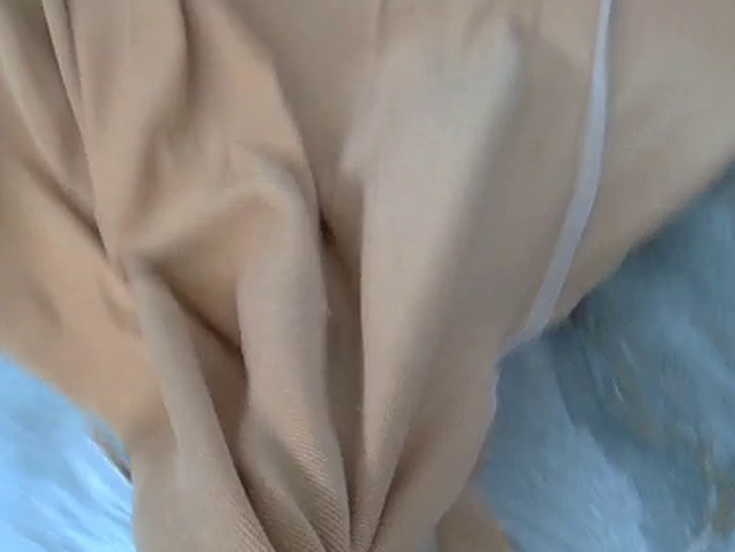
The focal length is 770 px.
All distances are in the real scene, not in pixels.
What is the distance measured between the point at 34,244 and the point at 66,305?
0.024m

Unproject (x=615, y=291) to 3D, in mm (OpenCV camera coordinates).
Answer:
(109, 8, 347)

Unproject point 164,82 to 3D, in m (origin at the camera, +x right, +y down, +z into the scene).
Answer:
(-0.063, -0.060, 0.240)

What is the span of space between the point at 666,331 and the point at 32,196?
25.9 centimetres

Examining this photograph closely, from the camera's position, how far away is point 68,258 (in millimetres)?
254

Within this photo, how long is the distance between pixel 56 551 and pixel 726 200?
33.8cm

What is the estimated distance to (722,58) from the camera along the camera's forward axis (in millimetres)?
374

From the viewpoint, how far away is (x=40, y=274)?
25.9 cm

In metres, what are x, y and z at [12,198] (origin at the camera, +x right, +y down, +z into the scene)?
(-0.122, -0.027, 0.261)

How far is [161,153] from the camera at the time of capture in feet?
0.786

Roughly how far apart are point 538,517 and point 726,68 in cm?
22.5

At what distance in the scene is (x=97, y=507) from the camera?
0.330 m

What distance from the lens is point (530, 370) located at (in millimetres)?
336

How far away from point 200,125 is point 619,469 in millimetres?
211

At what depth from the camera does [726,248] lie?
350 mm

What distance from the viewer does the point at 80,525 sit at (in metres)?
0.327

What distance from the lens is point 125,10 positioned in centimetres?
25.2
